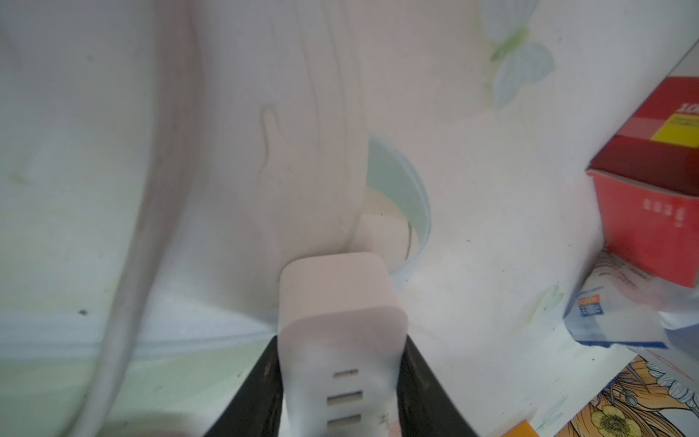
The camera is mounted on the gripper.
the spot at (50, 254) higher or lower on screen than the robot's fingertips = higher
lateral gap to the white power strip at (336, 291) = left: 0.2 cm
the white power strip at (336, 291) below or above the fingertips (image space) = above
